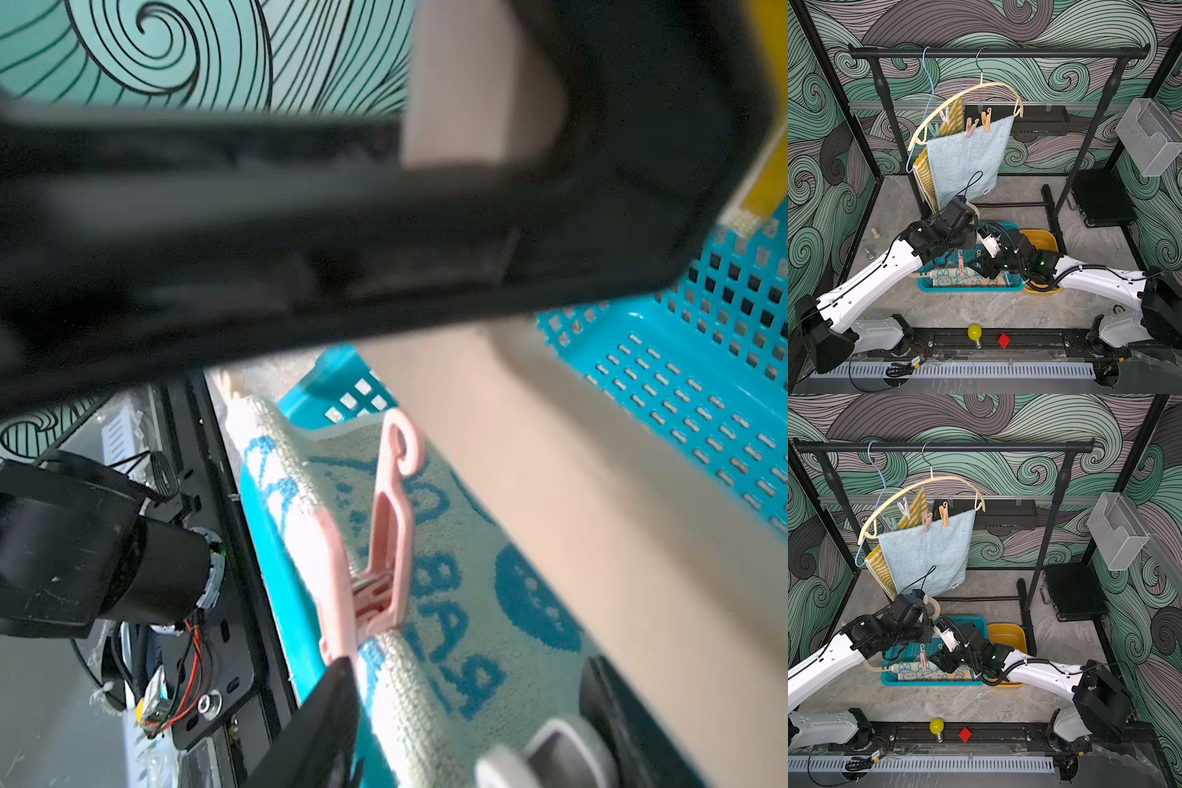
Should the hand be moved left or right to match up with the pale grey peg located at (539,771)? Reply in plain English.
Right, as far as I can tell.
